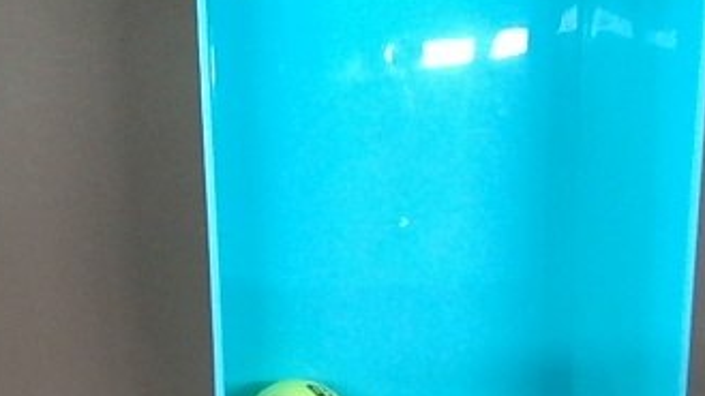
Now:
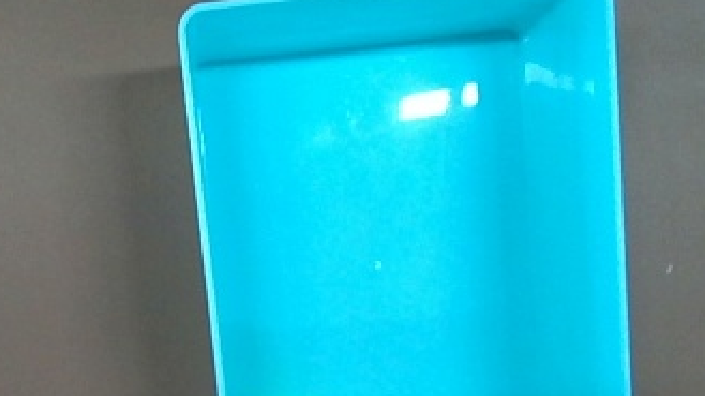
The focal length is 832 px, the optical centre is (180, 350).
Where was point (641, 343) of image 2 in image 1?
[692, 328]
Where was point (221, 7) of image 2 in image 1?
out of view
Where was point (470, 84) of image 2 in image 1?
[526, 19]
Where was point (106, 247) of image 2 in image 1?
[95, 183]
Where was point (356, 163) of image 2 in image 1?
[388, 103]
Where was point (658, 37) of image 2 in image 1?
out of view
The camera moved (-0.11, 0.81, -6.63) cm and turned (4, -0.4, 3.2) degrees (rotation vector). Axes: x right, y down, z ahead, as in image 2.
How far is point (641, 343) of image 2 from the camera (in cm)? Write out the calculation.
In image 1: (692, 328)
Lens distortion: small
With the camera's turn undone = (692, 328) rotated by (-4, 0.4, -3.2) degrees = (699, 357)
Disparity in x = 699 - 641 = 58 px
Pixels from centre = 699 - 180 = 519 px
Depth = (focal length * move right - pixels from centre * move ahead) / disparity = (832 * (-0.11) - 519 * (-6.63)) / 58 = (-91.52 - (-3440.97)) / 58 = 3349.45 / 58 = 57.7 cm
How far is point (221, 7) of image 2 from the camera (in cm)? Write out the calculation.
In image 1: out of view, so can't triangulate
Depth ~ 45.1 cm
